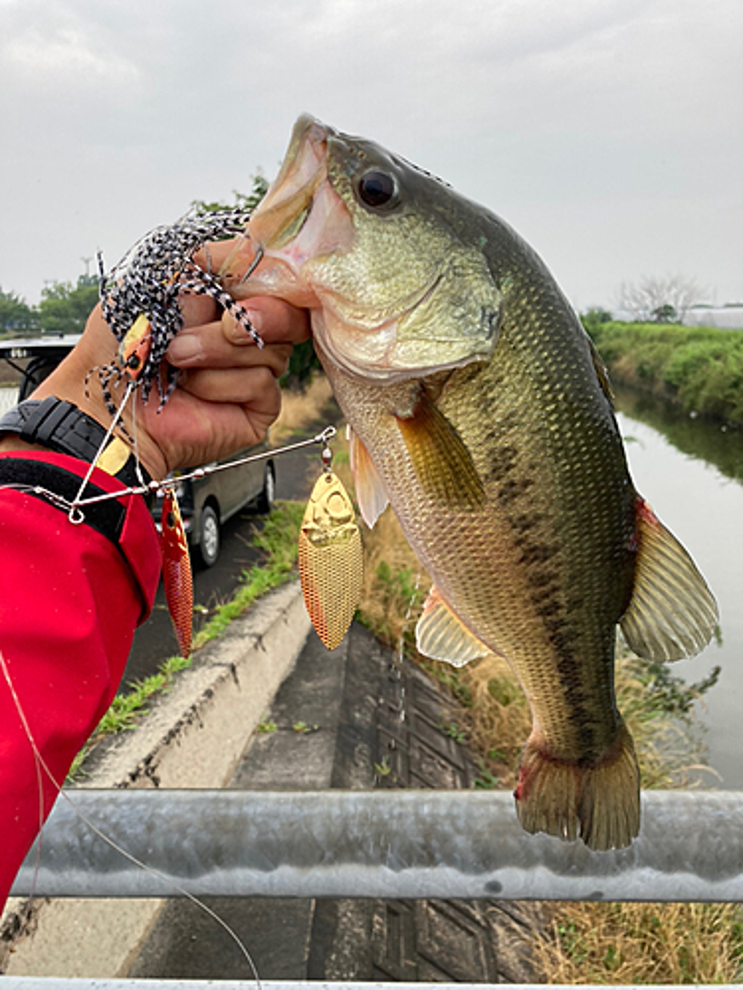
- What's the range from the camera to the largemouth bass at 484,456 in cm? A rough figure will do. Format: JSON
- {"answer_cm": 43}
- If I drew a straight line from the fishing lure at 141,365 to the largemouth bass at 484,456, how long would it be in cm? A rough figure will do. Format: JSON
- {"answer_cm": 15}
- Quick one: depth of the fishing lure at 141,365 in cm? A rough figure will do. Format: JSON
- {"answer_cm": 42}
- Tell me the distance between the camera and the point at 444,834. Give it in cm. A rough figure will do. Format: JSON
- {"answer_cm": 51}
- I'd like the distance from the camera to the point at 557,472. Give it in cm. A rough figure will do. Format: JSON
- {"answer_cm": 43}
